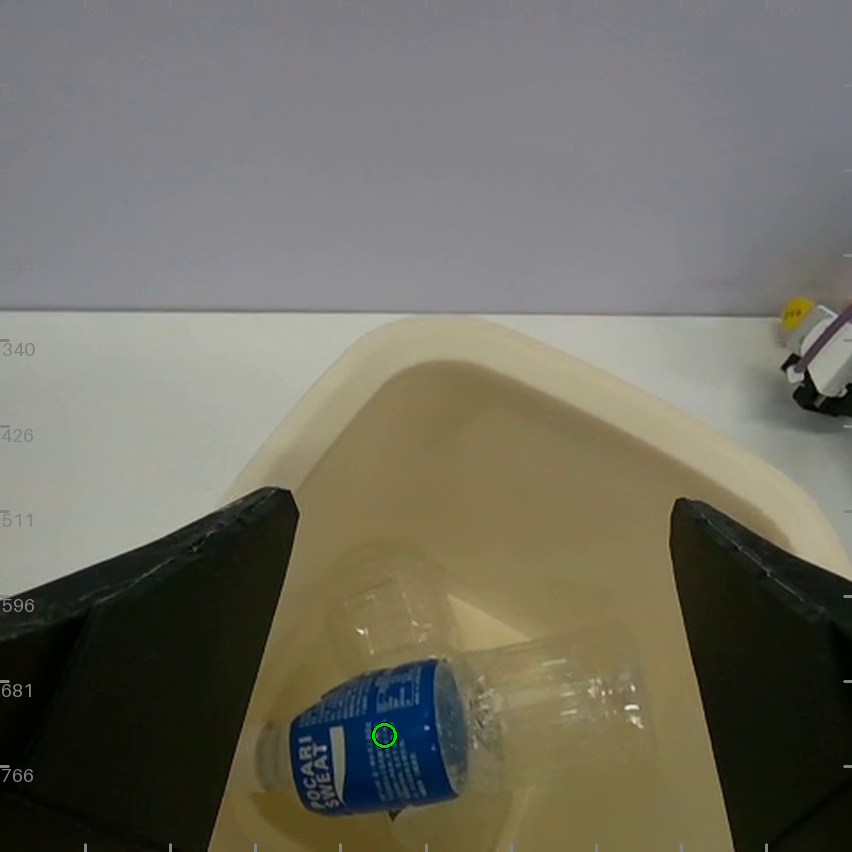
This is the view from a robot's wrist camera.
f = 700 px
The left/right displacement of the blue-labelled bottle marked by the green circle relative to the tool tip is 2 in left.
